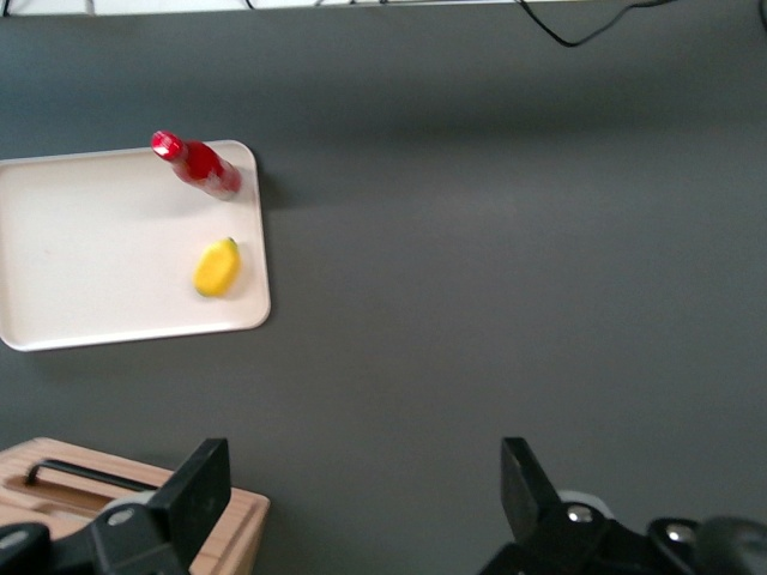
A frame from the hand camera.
Any idea how far the wooden drawer cabinet at (243, 525) is from the yellow fruit at (218, 268)? 32.8 cm
Any idea how far the cream-white tray at (96, 252) is from the coke bottle at (197, 165)? 24.7 cm
Along whichever side is longest, how long is the yellow fruit at (218, 268)? 8.7 cm
What's the range from the camera to the coke bottle at (197, 165)? 52.6 cm
The yellow fruit at (218, 268) is how far from the camera? 63.0 cm
